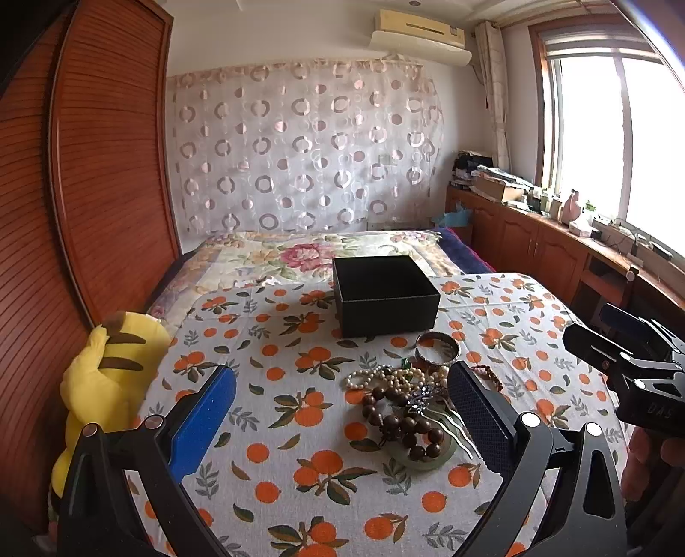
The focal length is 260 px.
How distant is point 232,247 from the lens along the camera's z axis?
4.176 ft

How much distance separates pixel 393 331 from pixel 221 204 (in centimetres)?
209.8

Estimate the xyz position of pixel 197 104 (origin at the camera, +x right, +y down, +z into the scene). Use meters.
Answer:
(-1.167, -1.510, 1.486)

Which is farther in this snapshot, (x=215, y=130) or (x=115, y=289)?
(x=215, y=130)

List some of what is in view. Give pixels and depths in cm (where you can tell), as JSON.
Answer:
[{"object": "wooden wardrobe", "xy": [86, 193]}, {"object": "silver bangle", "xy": [437, 348]}, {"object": "open black box", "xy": [385, 296]}, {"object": "floral bed", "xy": [308, 253], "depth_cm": 126.3}, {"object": "yellow plush toy", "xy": [107, 377]}, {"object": "cluttered cabinet", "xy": [557, 240], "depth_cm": 108.1}]

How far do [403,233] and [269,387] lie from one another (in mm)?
1375

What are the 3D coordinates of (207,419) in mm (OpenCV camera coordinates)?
(-49, 47, 79)

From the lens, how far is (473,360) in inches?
11.43

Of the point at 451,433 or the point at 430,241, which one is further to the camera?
the point at 430,241

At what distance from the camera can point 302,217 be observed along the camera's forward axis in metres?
2.143

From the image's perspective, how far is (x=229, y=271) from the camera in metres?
1.052

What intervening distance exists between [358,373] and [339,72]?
2.233 metres

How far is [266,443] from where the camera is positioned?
0.206 m

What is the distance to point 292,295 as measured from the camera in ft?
1.395

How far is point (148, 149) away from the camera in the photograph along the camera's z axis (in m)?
0.801

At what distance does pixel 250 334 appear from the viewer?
0.340 m

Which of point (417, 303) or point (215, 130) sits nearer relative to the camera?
point (417, 303)

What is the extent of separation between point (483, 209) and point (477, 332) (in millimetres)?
1782
